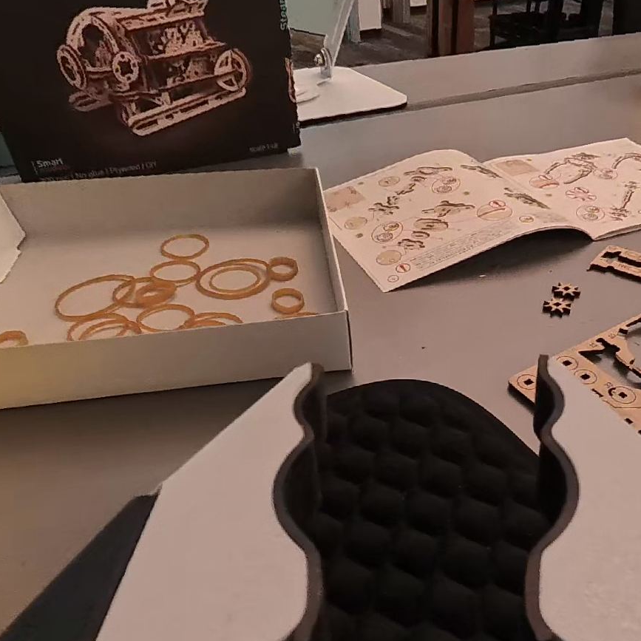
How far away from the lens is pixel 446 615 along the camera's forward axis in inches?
6.01

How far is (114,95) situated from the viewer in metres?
0.466

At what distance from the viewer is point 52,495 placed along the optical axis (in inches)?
9.30

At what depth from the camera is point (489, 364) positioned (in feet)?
0.898

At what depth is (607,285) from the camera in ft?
1.064

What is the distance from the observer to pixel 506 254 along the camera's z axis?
363 millimetres

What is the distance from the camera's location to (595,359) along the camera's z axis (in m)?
0.270

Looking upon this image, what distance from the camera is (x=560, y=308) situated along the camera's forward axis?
0.998 feet

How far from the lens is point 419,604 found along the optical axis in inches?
6.20
